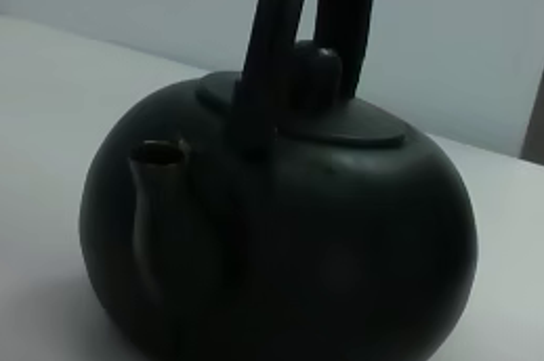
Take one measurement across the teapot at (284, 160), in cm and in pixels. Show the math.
Real size ≈ 11.8 cm
Edges: (188, 80), (461, 310)
Size in pixels = √((461 − 188)² + (310 − 80)²) = 357 px
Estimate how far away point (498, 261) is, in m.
0.596
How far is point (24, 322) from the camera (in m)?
0.431
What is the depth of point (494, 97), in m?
0.826
